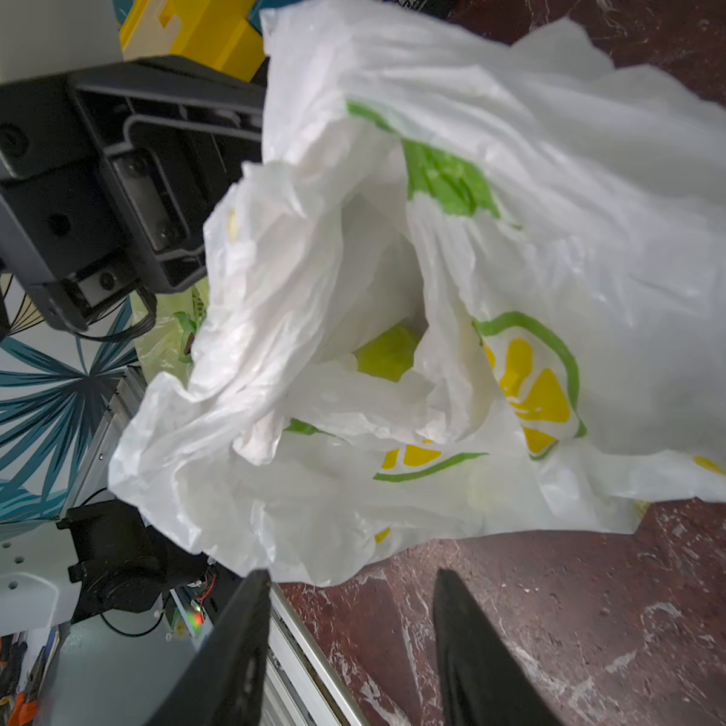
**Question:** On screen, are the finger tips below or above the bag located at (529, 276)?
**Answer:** below

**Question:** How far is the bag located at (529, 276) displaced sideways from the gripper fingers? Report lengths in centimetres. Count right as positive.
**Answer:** +3.6

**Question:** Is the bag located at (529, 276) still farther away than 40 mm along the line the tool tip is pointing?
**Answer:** no

